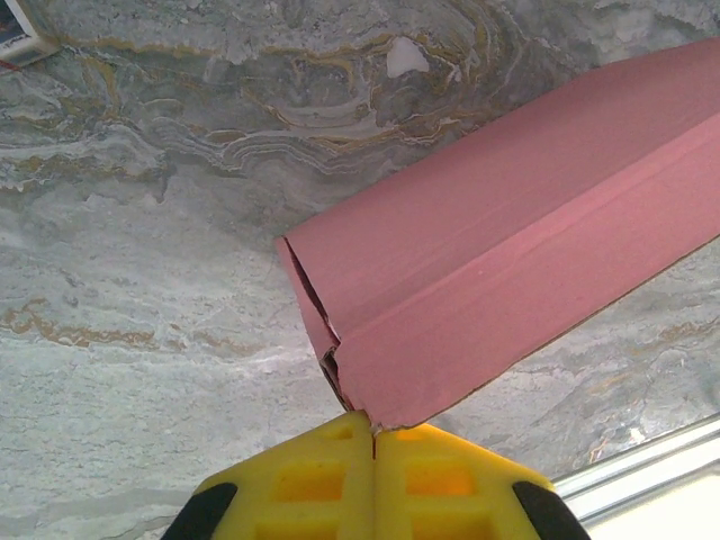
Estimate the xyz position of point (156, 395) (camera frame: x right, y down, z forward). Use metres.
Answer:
(-0.108, 0.065, 0.228)

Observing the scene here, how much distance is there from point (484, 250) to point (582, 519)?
336 millimetres

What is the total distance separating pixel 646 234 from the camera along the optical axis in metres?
0.100

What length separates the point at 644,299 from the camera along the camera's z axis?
0.963 ft

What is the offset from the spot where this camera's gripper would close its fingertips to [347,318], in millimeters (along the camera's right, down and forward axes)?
(-5, -24, 6)

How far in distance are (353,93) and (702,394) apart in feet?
1.116

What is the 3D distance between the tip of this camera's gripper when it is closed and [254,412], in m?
0.169

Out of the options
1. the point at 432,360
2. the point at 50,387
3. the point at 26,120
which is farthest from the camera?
the point at 50,387

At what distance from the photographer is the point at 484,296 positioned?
0.096 meters

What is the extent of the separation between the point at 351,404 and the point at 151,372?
174 mm

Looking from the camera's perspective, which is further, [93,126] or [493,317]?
[93,126]

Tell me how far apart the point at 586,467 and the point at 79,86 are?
386 mm

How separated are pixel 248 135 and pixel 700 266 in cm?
30.4

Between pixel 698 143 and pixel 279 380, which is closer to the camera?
pixel 698 143

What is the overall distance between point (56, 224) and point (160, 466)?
0.137 metres

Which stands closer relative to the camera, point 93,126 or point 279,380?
point 93,126

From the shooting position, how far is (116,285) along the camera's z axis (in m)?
0.209

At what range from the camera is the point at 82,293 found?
0.675 feet

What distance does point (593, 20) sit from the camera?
233 millimetres

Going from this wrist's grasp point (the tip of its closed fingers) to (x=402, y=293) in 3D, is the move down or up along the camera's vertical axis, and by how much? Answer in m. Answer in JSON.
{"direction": "up", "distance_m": 0.030}

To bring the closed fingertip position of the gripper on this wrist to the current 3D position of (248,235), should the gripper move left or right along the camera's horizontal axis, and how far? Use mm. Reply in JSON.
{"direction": "left", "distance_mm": 59}

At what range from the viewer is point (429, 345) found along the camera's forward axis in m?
0.092

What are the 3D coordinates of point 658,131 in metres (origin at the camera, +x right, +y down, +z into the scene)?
(0.077, -0.036, 0.114)

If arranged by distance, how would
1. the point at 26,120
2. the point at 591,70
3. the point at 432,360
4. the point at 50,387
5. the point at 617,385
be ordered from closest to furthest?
the point at 432,360 < the point at 26,120 < the point at 50,387 < the point at 591,70 < the point at 617,385

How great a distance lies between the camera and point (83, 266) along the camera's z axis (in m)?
0.203

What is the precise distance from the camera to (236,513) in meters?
0.056

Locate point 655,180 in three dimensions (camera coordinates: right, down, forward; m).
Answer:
(0.068, -0.021, 0.103)
